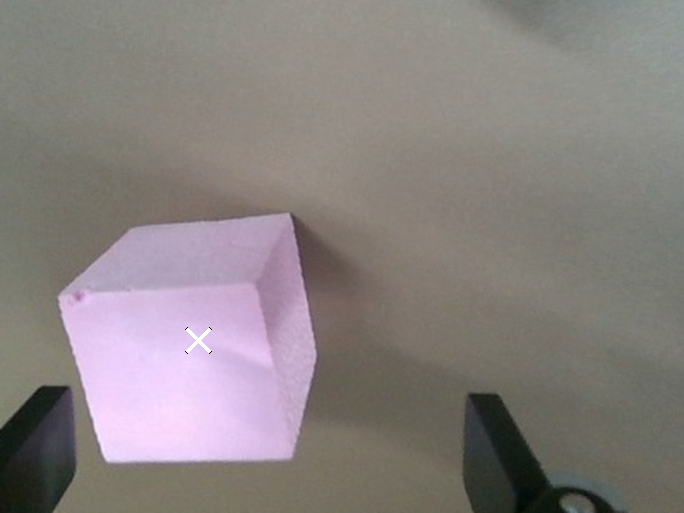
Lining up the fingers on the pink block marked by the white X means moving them two centimetres to the left and one centimetre up.
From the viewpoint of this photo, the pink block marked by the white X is twenty centimetres away.
